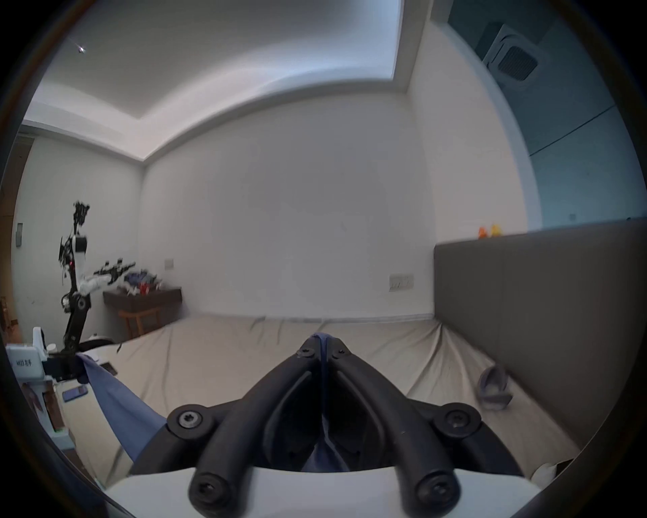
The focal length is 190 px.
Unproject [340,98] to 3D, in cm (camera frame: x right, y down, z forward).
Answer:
(14.7, -138.4, 126.9)

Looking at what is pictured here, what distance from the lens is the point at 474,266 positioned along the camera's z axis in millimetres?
690

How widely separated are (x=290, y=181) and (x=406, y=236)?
37.15 inches

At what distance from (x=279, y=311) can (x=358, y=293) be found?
0.614 m

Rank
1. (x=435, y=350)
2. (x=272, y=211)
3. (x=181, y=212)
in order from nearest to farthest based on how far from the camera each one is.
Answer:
1. (x=435, y=350)
2. (x=272, y=211)
3. (x=181, y=212)

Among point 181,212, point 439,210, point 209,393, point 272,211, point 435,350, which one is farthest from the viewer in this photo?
point 181,212

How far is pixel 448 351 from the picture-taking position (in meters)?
0.694

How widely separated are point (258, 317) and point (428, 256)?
53.20 inches

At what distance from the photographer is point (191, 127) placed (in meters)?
1.363

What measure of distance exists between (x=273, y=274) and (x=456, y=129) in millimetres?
1532

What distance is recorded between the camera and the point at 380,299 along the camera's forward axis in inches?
50.76

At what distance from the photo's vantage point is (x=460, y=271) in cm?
83.2

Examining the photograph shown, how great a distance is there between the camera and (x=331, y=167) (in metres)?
1.316

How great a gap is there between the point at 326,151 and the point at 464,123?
0.989m

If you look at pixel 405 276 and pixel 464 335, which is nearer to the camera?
pixel 464 335

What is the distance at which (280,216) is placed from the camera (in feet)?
4.559

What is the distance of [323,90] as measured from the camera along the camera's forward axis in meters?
1.222

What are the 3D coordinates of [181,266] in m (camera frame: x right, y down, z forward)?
(-1.418, 0.072, 1.564)

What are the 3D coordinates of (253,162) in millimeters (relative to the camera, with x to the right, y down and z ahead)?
(-588, -816, 1416)

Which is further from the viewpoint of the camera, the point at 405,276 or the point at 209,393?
the point at 405,276

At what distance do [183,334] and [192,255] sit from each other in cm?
80.7

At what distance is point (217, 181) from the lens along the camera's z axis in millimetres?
1475
